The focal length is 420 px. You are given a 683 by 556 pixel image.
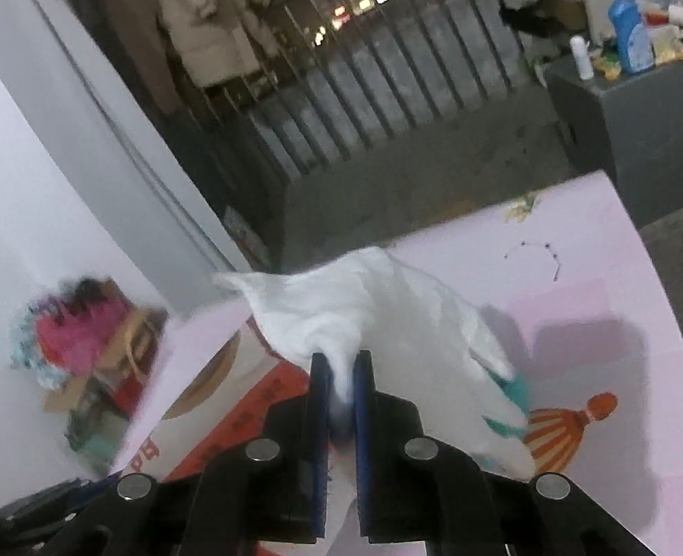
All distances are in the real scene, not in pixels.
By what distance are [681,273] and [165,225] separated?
5.261ft

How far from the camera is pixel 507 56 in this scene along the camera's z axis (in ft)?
6.386

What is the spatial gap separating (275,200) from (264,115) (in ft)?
1.779

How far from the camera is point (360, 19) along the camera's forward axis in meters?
1.975

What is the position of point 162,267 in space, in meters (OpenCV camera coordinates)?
(-0.636, -0.034, 1.399)

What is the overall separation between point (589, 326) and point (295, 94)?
2369mm

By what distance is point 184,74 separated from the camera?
182.5 centimetres

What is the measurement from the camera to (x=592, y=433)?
0.780 ft

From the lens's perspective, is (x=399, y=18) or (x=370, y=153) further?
(x=370, y=153)

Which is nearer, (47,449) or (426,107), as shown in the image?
(47,449)

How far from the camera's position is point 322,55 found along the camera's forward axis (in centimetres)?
214.3

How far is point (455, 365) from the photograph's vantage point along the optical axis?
159mm

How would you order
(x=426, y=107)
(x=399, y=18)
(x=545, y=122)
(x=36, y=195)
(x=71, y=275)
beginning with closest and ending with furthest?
(x=36, y=195) → (x=71, y=275) → (x=545, y=122) → (x=399, y=18) → (x=426, y=107)

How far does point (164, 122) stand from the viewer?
1.681 m

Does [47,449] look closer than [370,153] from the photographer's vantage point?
Yes

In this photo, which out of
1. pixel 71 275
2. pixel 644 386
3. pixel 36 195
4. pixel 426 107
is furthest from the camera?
pixel 426 107

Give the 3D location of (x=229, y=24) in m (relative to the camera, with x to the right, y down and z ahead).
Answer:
(-0.515, -1.142, 1.612)

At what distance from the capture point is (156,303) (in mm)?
1392

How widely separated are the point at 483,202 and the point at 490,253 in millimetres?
1065

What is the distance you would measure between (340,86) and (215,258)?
1299mm

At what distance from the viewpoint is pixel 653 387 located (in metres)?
0.232

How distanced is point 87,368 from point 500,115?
2107 millimetres

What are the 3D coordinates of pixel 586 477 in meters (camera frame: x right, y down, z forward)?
(0.159, 0.131, 0.218)
